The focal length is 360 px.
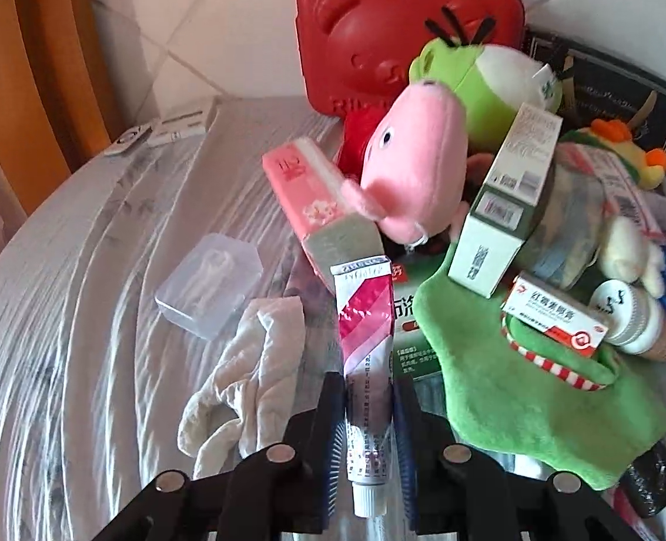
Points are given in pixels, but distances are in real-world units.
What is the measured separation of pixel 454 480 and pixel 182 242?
0.335m

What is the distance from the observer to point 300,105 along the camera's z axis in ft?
1.854

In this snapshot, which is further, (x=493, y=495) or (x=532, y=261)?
(x=532, y=261)

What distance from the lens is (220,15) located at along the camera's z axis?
19.52 inches

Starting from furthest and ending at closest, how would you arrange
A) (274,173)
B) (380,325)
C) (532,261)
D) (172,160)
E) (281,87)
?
(281,87) > (172,160) > (274,173) > (532,261) > (380,325)

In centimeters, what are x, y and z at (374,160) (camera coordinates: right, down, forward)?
(2.5, -6.9, 22.0)

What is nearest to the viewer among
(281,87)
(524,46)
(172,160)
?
(524,46)

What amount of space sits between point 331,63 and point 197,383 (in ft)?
1.292

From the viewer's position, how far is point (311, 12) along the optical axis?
36.6 cm

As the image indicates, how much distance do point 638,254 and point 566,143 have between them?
13.0 cm

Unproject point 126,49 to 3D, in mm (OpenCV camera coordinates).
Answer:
(-420, -442, 539)

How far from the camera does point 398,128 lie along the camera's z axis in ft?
0.661

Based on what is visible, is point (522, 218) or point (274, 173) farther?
point (274, 173)

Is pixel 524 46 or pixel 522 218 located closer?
pixel 522 218

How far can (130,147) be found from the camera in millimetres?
519

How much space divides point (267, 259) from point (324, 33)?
29.2cm

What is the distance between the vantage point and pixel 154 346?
0.859 ft

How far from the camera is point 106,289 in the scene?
30.7cm

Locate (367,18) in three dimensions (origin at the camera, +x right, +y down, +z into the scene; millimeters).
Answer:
(31, -292, 347)

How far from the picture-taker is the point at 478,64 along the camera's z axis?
0.230 meters

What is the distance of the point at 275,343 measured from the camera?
24.4 cm

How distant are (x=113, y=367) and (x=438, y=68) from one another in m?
0.350

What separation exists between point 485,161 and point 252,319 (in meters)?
0.209
